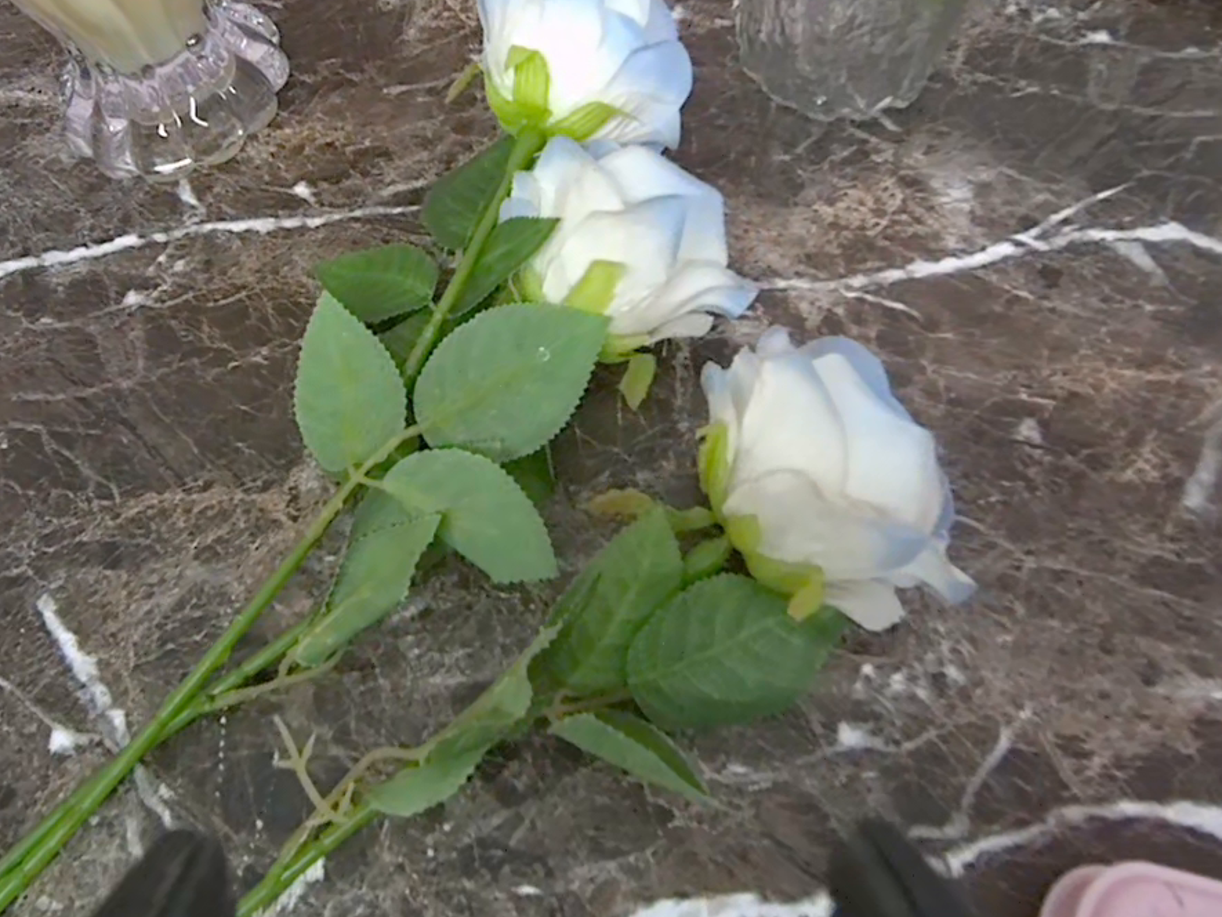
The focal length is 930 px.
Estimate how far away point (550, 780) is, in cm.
25.2
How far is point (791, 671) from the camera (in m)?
0.247
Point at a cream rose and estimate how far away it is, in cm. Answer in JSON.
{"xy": [830, 496], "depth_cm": 23.2}
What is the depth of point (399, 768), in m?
0.256
